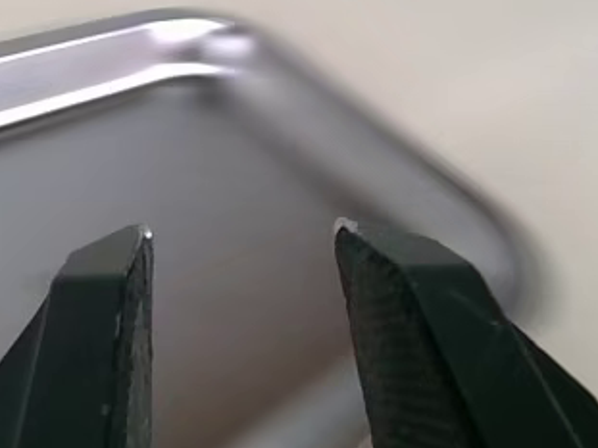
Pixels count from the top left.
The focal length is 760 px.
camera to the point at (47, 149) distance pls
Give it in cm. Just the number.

29.3

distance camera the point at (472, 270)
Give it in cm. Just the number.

8.2

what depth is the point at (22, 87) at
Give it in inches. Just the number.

11.8

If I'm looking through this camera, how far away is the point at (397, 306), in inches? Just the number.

3.1

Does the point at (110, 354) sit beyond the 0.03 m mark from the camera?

yes

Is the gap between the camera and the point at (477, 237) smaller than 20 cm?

no

